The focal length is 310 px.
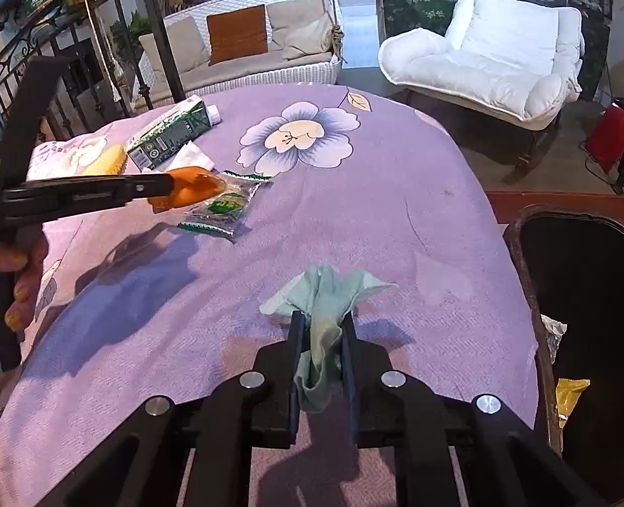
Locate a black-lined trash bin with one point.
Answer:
[618, 347]

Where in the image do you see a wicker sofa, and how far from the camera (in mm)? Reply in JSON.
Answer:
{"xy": [265, 76], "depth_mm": 1208}

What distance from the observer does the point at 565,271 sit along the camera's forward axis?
11.25 inches

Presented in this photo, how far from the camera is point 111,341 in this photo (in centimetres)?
18.1

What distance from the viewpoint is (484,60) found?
1081mm

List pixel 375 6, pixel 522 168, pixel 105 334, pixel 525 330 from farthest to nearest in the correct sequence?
pixel 375 6, pixel 522 168, pixel 105 334, pixel 525 330

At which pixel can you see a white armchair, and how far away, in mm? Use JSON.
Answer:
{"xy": [492, 55], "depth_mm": 1153}

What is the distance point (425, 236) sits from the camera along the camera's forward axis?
20.1cm

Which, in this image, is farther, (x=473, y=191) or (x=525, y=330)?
(x=473, y=191)

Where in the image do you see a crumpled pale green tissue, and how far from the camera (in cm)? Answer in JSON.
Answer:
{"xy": [331, 302], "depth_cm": 11.7}

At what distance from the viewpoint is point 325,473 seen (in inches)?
4.47

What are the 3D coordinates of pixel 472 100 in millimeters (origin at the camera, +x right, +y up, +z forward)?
(565, 539, 897)

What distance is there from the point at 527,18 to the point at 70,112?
88.63 inches

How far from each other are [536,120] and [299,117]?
2.910ft

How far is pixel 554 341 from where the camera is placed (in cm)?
32.4

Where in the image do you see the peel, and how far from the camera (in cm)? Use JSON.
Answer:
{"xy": [195, 189], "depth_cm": 24.0}

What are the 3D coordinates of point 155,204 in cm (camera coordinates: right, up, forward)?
(-13.9, 4.3, 24.7)

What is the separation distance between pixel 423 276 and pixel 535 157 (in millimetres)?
1345

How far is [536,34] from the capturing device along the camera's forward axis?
0.976m

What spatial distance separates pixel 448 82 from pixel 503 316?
108.6 centimetres

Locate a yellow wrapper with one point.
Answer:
(570, 392)

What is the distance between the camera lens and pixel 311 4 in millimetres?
1279

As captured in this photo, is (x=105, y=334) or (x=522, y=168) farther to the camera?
(x=522, y=168)
